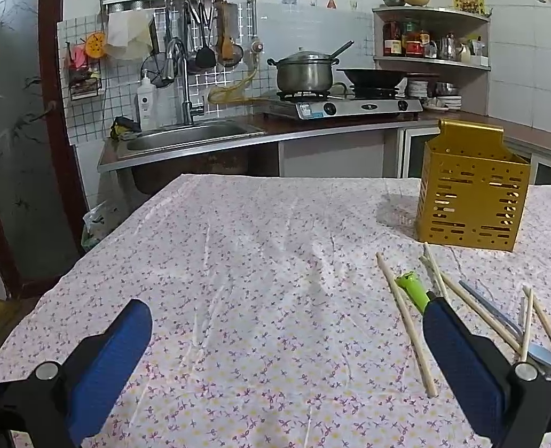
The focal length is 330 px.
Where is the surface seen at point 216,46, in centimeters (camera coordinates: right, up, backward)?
(-28.3, 82.5, -137.0)

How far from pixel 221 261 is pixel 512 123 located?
6.211 ft

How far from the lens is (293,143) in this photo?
46.81 inches

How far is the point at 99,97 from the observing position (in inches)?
50.39

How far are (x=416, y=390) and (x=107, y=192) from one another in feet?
5.13

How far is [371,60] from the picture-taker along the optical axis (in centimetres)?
181.1

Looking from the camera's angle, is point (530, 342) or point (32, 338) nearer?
point (530, 342)

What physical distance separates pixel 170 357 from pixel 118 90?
1.42 m

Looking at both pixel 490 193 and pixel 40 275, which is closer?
pixel 490 193

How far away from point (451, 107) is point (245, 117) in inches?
51.21

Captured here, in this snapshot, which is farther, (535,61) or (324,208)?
(535,61)

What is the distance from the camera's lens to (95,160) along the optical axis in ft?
4.54

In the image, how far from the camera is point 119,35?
3.499ft

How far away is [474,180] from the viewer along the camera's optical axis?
1.225 ft

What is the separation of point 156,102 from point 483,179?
139.7 cm

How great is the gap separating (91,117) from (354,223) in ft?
4.46

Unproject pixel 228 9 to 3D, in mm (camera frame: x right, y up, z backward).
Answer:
(-229, 1009, -1312)

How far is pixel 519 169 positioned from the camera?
0.35 metres

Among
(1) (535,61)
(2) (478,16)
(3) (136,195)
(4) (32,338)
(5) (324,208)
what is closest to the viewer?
(4) (32,338)

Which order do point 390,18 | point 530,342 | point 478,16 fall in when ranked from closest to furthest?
point 530,342
point 478,16
point 390,18

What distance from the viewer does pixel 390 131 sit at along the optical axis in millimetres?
1376

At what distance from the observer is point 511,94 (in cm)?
147.8

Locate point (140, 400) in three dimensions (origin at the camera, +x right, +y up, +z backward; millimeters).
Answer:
(-109, -142, -222)
